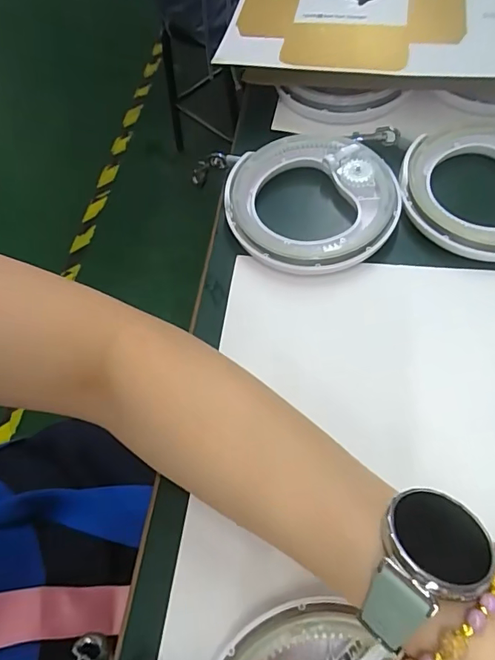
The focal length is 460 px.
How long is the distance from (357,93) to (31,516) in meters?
0.435

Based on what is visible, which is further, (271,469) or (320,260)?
(320,260)

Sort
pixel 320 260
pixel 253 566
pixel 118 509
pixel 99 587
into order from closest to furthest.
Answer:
pixel 253 566 < pixel 320 260 < pixel 99 587 < pixel 118 509

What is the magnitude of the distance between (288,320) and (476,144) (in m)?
0.212

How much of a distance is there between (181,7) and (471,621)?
3.665ft

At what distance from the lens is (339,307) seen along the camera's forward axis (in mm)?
328

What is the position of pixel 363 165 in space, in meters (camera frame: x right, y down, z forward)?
(0.091, -0.129, 0.347)

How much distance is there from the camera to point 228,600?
25.8cm

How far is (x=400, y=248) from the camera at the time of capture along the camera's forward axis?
0.337 m

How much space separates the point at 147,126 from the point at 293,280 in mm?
1537

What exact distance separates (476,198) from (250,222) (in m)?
0.197

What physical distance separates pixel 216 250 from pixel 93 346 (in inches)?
6.39

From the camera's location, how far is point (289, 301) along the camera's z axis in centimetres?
33.3

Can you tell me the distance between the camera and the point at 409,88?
37.6cm

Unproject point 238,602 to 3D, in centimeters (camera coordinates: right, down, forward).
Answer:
(-0.4, 14.6, 25.7)

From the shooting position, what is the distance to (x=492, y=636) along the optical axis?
6.18 inches

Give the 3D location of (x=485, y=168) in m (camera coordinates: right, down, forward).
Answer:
(0.196, -0.133, 0.359)

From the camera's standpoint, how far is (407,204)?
1.100 feet

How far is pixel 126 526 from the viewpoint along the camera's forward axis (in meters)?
0.400

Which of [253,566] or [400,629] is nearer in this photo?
[400,629]

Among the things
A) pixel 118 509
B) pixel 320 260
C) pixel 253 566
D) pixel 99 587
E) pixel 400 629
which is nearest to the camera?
pixel 400 629

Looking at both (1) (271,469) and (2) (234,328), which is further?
(2) (234,328)

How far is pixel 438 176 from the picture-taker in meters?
0.377
